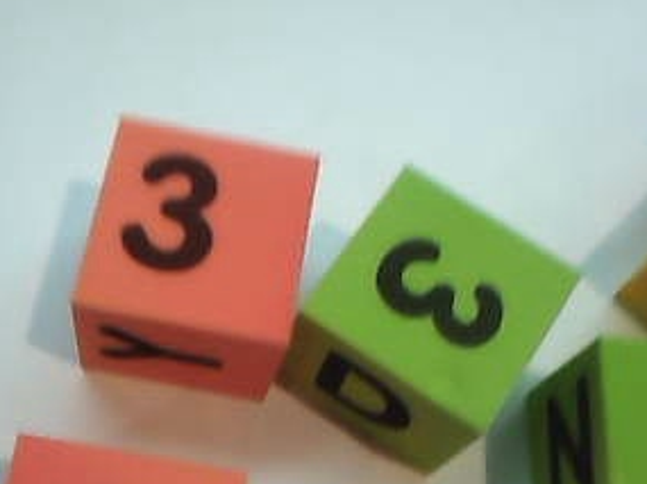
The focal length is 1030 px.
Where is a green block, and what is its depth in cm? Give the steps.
Position in the image: (425, 319)
Opposite edges: (331, 267), (513, 383)
Span in pixels = √((513 - 331)² + (383 - 267)²) = 216 px
True span ≈ 4.9 cm
Depth = focal length · true span / span in pixels = 1030 · 4.9 / 216 = 23.4 cm
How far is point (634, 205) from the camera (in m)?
0.31
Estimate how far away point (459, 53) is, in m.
0.33
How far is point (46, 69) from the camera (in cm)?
31.2
